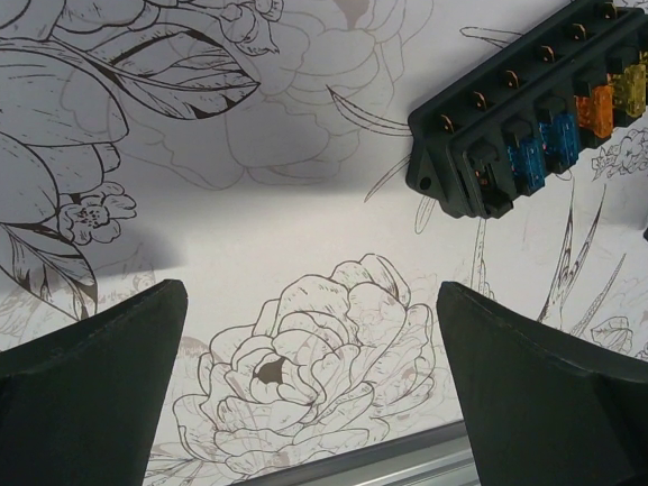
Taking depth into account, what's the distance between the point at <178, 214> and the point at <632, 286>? roughly 29.2 cm
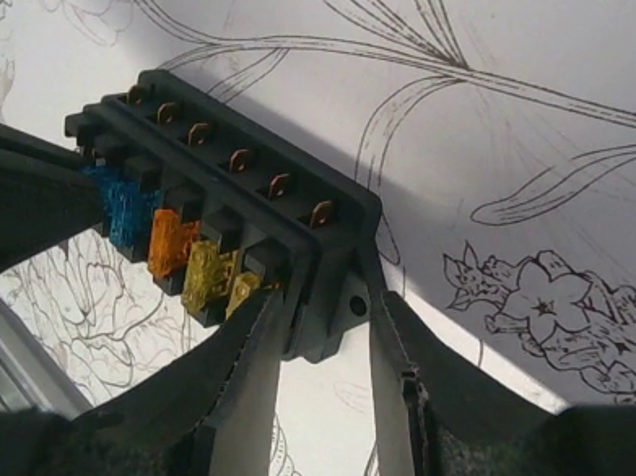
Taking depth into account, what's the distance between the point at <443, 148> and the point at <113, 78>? roughly 13.3 cm
